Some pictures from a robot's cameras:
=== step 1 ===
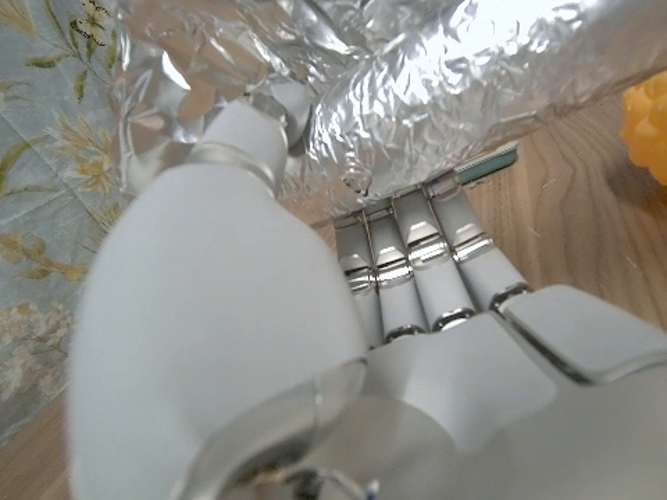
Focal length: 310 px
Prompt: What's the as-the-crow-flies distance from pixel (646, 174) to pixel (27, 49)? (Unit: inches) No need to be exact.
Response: 27 in

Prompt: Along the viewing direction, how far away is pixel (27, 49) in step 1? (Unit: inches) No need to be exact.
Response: 18 in

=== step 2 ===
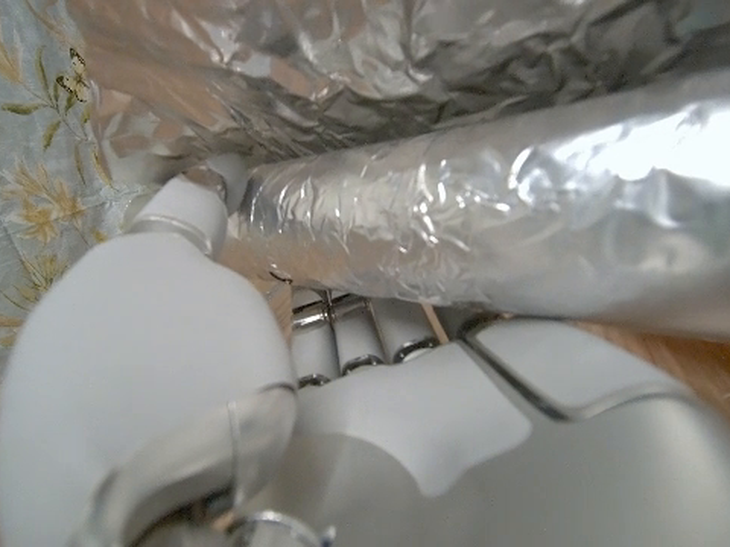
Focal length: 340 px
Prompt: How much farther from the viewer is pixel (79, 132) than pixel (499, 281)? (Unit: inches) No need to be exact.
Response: 16 in

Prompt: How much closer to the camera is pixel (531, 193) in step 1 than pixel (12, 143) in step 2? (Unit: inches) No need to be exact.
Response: 5 in

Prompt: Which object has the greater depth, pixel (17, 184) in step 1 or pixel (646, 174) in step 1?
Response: pixel (17, 184) in step 1

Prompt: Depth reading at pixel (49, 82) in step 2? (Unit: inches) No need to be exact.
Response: 17 in

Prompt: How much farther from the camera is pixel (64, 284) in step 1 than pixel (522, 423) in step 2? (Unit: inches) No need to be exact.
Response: 14 in

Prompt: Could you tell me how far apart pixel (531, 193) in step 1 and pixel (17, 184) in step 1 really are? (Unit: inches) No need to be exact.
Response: 22 in

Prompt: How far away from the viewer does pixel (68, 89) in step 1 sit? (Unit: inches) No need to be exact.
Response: 19 in

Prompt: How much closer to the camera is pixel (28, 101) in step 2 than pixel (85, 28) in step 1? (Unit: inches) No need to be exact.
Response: 5 in

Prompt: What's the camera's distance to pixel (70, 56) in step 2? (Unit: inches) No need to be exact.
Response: 19 in

